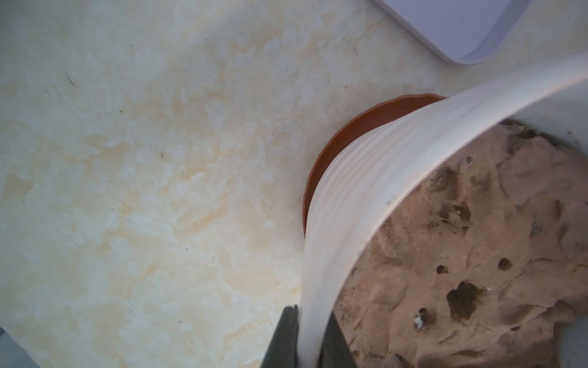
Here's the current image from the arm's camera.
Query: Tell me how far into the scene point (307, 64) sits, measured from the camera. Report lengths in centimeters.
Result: roughly 20 centimeters
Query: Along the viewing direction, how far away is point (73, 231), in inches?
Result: roughly 9 inches
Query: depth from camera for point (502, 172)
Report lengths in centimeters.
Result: roughly 10 centimeters
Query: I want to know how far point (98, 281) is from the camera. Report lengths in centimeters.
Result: roughly 25 centimeters
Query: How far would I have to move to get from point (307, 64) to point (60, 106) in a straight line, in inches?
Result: roughly 10 inches
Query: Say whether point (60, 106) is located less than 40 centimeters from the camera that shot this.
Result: yes
